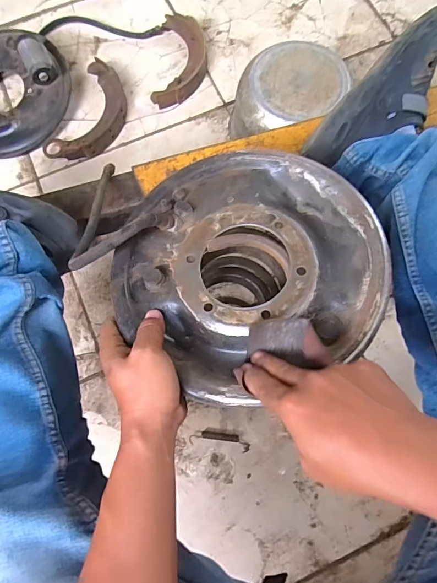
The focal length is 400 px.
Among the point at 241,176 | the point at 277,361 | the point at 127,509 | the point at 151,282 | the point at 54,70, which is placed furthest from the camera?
the point at 54,70

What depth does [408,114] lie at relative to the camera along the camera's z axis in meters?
0.50

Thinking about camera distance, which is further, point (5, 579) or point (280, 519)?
point (280, 519)

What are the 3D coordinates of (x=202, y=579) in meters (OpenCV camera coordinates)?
(-0.013, 0.245, 0.341)

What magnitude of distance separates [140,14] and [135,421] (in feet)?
2.92

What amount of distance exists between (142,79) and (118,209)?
405 millimetres

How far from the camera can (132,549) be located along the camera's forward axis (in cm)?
27.8

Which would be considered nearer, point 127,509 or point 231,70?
point 127,509

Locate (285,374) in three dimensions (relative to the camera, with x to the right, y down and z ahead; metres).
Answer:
(0.055, 0.068, 0.324)

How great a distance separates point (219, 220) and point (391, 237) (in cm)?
20.8

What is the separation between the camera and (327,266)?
0.40 m

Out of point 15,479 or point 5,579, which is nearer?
point 5,579

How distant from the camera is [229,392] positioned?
0.35 m

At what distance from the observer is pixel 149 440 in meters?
0.32

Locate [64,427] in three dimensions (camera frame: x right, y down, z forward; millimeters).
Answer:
(-153, 136, 398)

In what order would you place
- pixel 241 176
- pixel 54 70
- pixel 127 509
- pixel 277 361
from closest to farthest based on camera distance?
pixel 127 509, pixel 277 361, pixel 241 176, pixel 54 70

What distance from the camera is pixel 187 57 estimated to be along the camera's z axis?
2.709 feet

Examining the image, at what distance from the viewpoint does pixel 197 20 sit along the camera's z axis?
85.3 cm

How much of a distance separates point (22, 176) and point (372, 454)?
2.578ft

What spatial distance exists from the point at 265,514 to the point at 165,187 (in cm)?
50.3

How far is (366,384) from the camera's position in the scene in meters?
0.27

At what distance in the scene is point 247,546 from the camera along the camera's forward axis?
596 mm

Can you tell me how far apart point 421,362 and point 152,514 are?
0.32 metres
